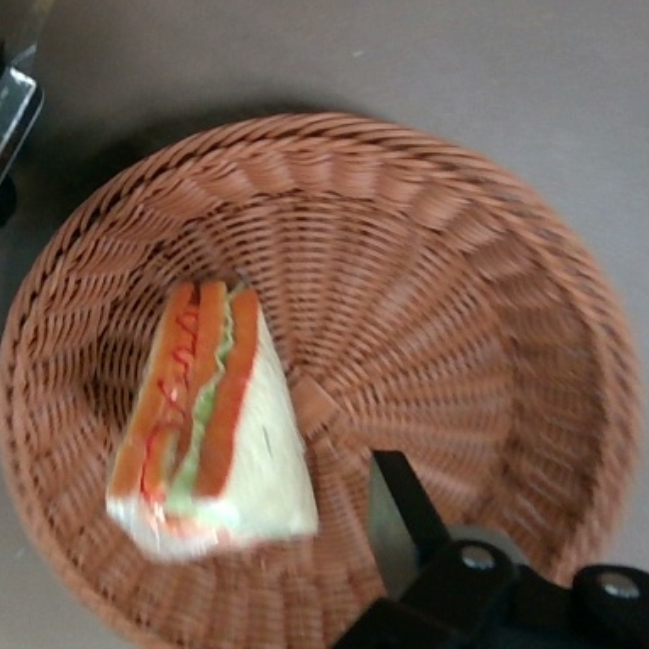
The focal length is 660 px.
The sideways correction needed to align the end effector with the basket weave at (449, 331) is 4.8 inches to the right.
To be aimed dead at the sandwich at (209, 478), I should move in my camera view down.
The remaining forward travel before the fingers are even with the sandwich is 2.5 inches.
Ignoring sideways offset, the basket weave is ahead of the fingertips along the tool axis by 6.3 inches.
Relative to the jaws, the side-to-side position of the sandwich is 0.2 inches to the right.
